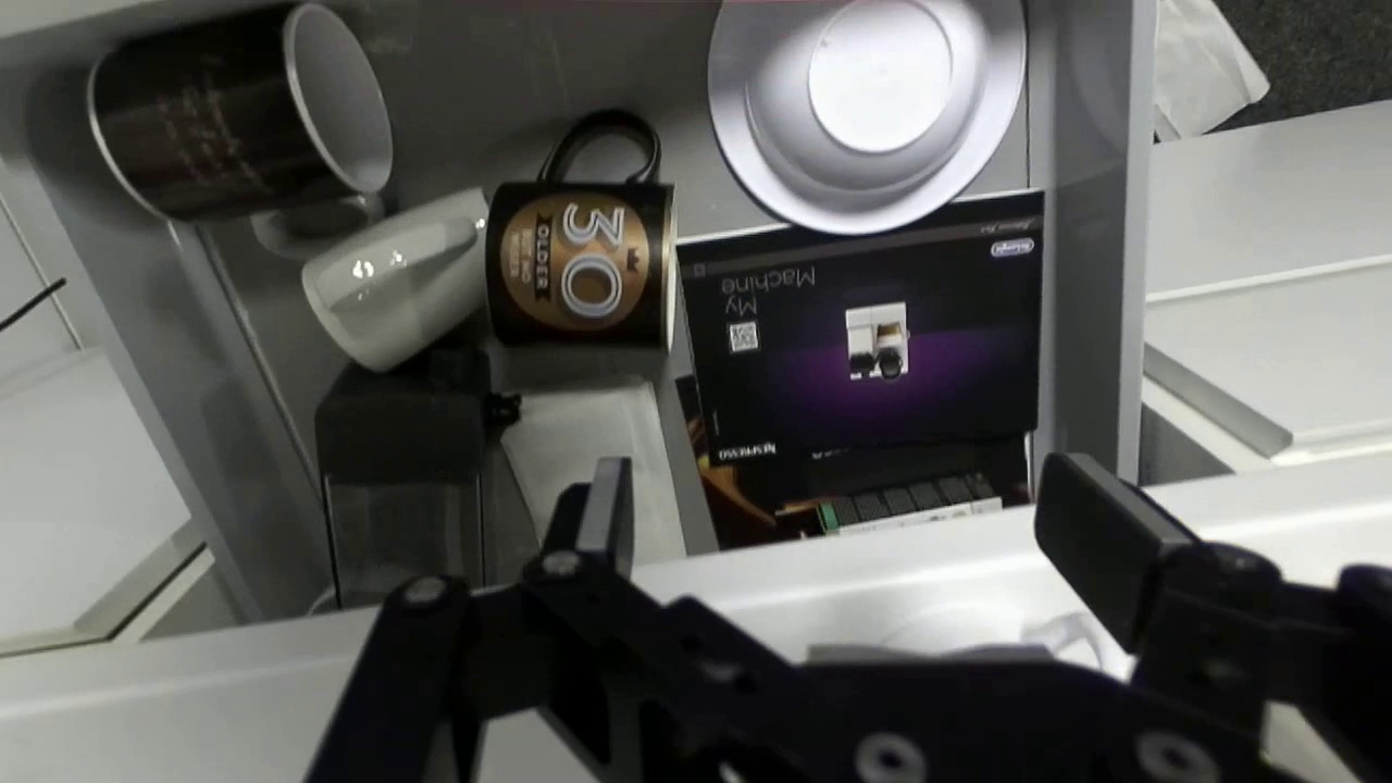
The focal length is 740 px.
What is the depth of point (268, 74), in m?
0.328
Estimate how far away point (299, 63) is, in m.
0.360
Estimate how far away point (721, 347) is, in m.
0.458
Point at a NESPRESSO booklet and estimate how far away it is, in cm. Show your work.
Position in the image: (865, 336)
Edges: (693, 357), (1039, 311)
Apparent span = √((1039 − 693)² + (357 − 311)²) = 349 px
Physical span ≈ 20.8 cm
Depth = focal length × physical span / apparent span = 740 × 20.8 / 349 = 44.1 cm
